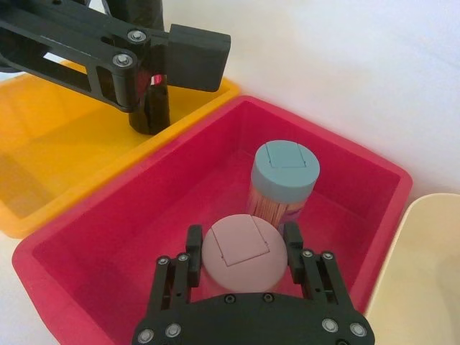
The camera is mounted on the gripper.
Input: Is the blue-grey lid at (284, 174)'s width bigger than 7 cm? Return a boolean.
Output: false
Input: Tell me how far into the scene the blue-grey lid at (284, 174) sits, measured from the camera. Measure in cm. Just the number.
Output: 20.0
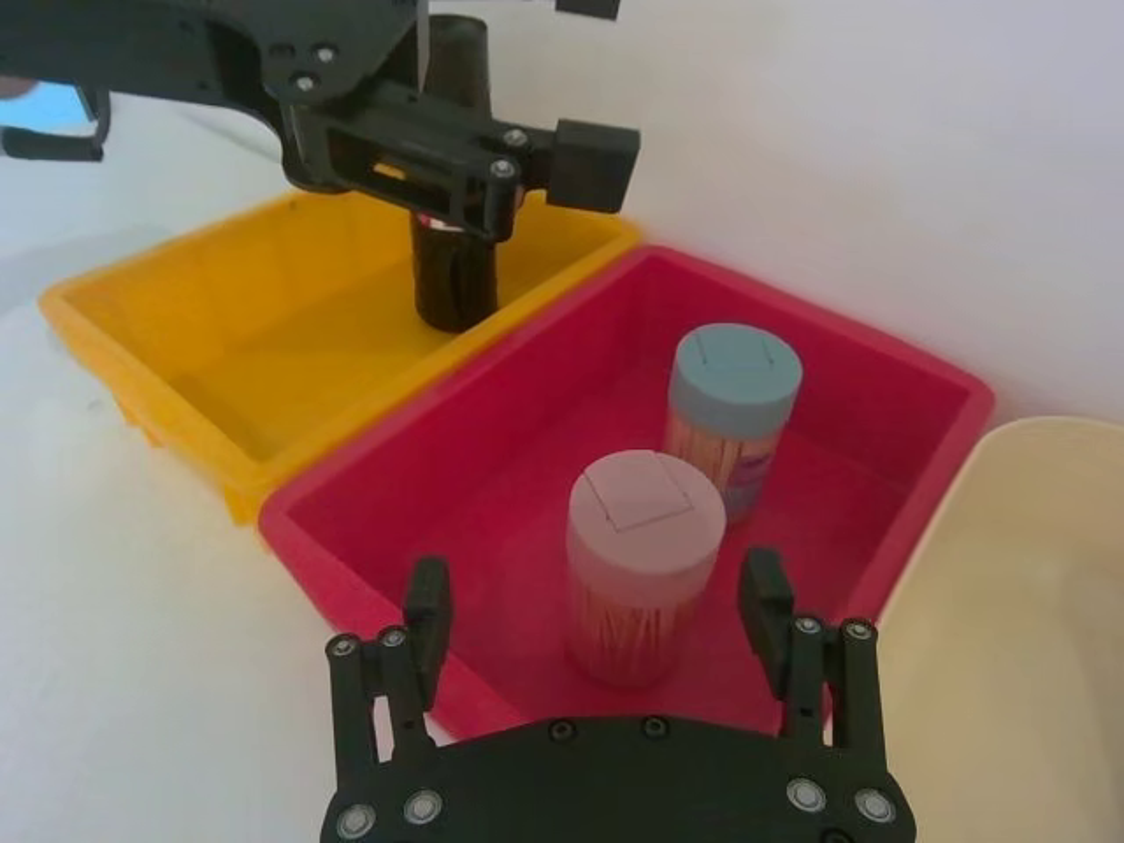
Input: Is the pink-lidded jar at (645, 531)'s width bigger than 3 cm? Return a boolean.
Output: true
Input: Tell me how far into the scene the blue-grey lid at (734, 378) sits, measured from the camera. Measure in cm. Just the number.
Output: 25.9
